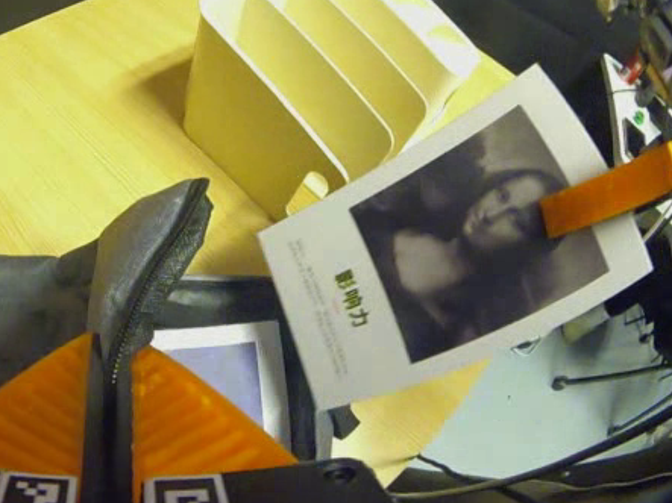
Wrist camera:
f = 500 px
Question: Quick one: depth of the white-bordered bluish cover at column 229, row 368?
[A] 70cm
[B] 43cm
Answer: [B] 43cm

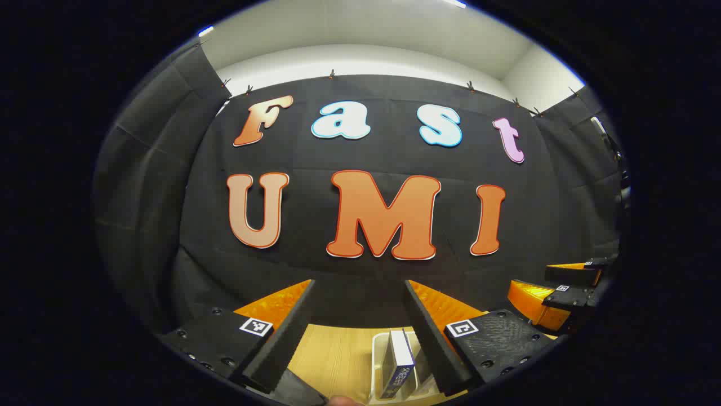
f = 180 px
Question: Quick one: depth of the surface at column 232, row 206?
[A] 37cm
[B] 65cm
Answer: [B] 65cm

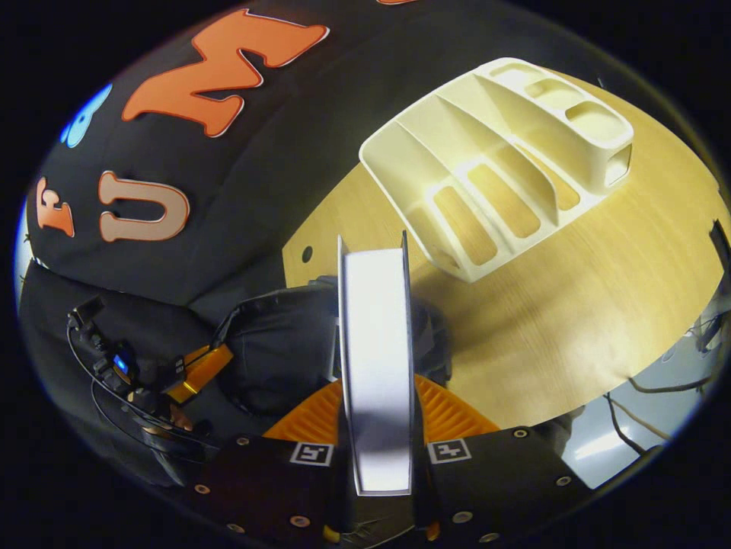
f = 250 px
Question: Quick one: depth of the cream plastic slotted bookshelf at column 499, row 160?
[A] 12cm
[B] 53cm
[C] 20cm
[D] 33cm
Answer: [D] 33cm

